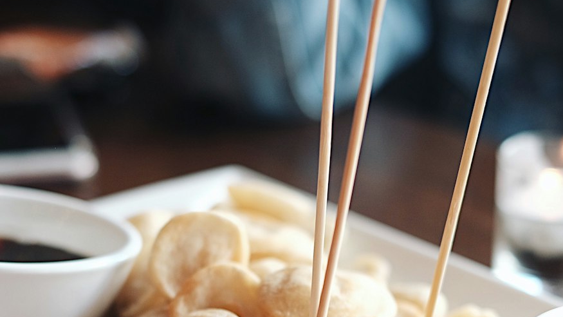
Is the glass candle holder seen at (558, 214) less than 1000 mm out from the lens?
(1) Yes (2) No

1

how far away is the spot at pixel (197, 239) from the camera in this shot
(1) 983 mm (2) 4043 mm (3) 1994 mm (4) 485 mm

4

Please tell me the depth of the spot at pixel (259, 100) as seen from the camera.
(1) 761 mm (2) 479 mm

1

